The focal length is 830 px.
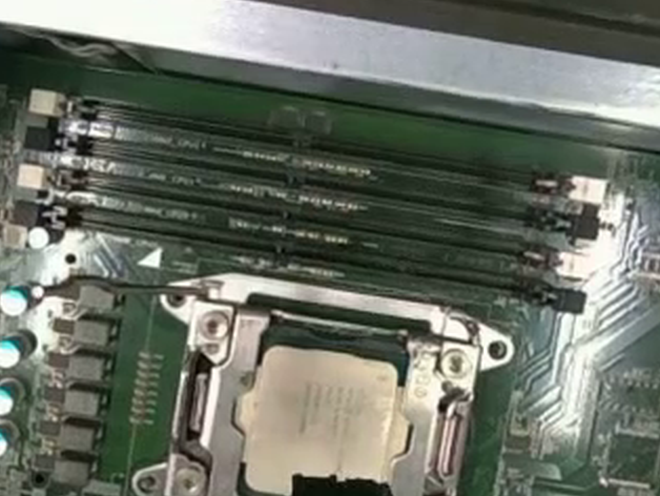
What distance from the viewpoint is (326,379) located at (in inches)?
9.47

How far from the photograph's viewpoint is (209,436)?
9.53 inches

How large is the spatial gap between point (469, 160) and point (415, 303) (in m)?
0.044

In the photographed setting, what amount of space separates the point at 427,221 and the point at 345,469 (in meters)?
0.075

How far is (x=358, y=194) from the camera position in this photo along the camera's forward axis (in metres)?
0.242

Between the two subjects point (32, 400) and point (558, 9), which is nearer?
point (558, 9)

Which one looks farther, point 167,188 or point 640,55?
point 167,188

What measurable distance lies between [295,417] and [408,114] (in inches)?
3.66

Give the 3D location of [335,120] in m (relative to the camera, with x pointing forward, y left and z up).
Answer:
(0.240, -0.001, 0.037)

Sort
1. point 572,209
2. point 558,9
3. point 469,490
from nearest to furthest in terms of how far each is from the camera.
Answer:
point 558,9 < point 572,209 < point 469,490

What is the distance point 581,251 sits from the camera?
23.2 cm

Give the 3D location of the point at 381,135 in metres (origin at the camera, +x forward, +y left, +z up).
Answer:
(0.241, -0.015, 0.033)

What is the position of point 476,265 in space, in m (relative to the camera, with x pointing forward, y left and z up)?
(0.245, -0.042, -0.005)

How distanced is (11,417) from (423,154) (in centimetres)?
14.5

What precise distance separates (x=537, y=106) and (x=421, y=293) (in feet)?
0.509

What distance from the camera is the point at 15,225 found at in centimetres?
23.9

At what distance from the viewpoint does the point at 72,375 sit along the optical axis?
24.0 centimetres

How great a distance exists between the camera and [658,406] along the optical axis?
0.832 ft

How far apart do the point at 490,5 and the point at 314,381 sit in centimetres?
16.5

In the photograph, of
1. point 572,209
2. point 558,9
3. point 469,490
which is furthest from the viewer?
point 469,490

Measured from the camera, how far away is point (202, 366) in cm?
24.7

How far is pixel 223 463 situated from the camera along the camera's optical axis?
0.797 ft

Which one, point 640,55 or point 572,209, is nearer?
point 640,55
